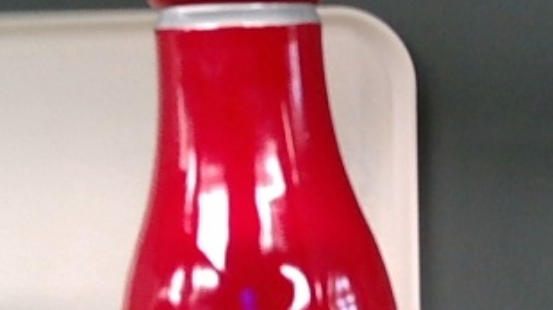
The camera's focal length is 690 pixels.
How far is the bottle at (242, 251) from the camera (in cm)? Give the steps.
Real span ≈ 3.7 cm
Opposite edges: (136, 256), (375, 246)
Span in the image = √((375 - 136)² + (256 - 246)²) = 239 px
Depth = focal length · real span / span in the image = 690 · 3.7 / 239 = 10.7 cm
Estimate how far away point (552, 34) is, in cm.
30.5
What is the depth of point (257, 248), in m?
0.10
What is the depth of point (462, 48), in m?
0.31
